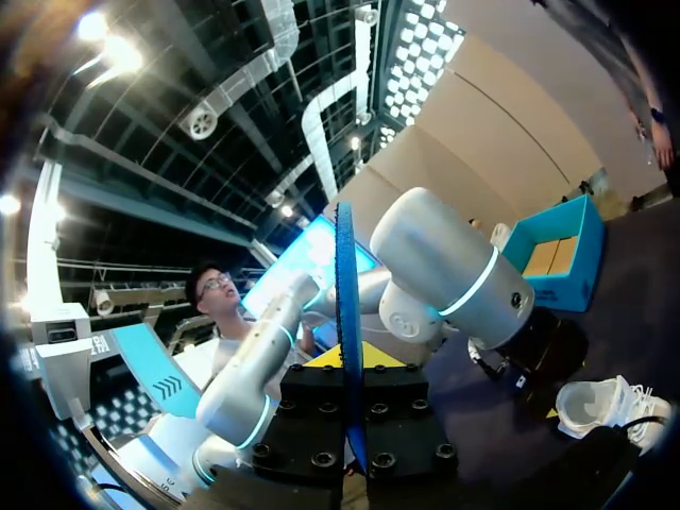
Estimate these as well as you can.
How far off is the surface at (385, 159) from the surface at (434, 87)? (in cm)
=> ~97 cm
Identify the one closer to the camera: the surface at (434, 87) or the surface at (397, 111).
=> the surface at (434, 87)
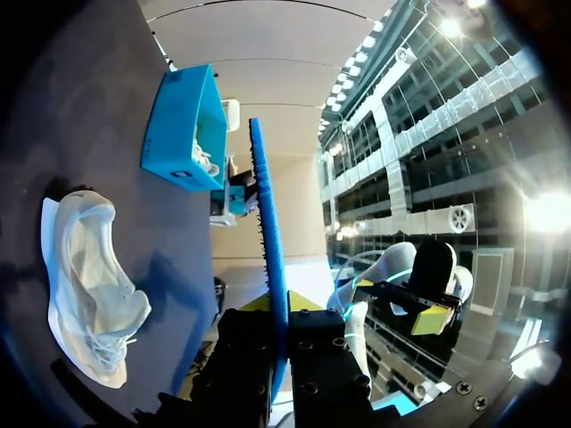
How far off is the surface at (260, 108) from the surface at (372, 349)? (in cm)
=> ~773 cm
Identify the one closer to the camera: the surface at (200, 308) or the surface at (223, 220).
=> the surface at (200, 308)
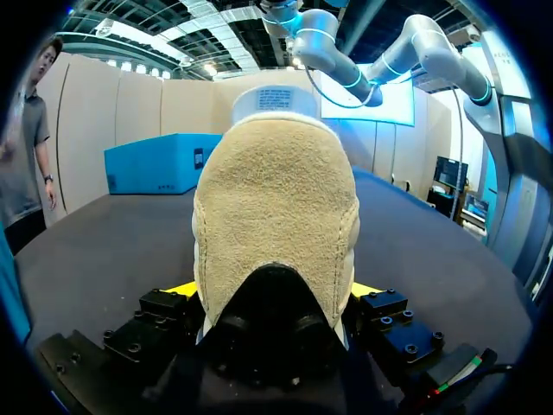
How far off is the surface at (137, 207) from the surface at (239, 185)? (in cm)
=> ~37 cm
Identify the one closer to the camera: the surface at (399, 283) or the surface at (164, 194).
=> the surface at (399, 283)
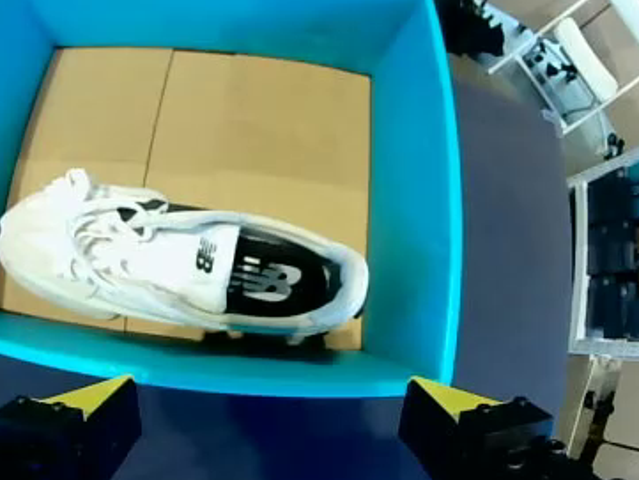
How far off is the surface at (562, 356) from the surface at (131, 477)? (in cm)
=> ~52 cm
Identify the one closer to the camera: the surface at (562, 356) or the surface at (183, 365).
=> the surface at (183, 365)
